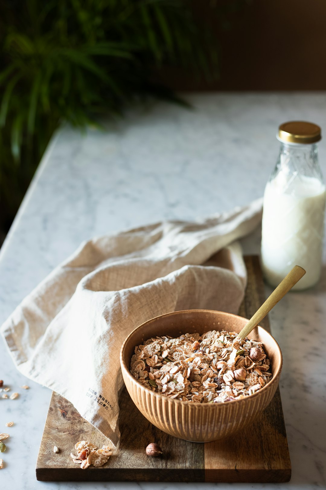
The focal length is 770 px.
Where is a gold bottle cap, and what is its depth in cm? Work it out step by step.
Pixel: (299, 132)
Opposite edges: (278, 132), (320, 133)
Span in the image = √((320 - 278)² + (133 - 132)²) = 42 px
Actual span ≈ 4.7 cm
Distance from the camera = focal length × actual span / span in the image = 770 × 4.7 / 42 = 86.2 cm
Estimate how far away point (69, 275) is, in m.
0.95
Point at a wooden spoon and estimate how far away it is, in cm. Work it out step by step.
Pixel: (273, 300)
Opposite edges: (238, 338), (301, 267)
Span in the image = √((301 - 238)² + (338 - 267)²) = 95 px
Actual span ≈ 9.5 cm
Distance from the camera = focal length × actual span / span in the image = 770 × 9.5 / 95 = 77.0 cm
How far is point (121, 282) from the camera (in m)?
0.92
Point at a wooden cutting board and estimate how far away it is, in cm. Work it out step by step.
Pixel: (177, 453)
Opposite edges: (36, 465), (282, 418)
Span in the image = √((282 - 36)² + (465 - 418)²) = 250 px
Actual span ≈ 23.9 cm
Distance from the camera = focal length × actual span / span in the image = 770 × 23.9 / 250 = 73.6 cm
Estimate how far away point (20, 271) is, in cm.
103.5
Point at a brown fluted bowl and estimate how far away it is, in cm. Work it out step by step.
Pixel: (198, 412)
Opposite edges: (121, 348), (265, 406)
Span in the image = √((265 - 121)² + (406 - 348)²) = 155 px
Actual span ≈ 14.2 cm
Distance from the camera = focal length × actual span / span in the image = 770 × 14.2 / 155 = 70.5 cm
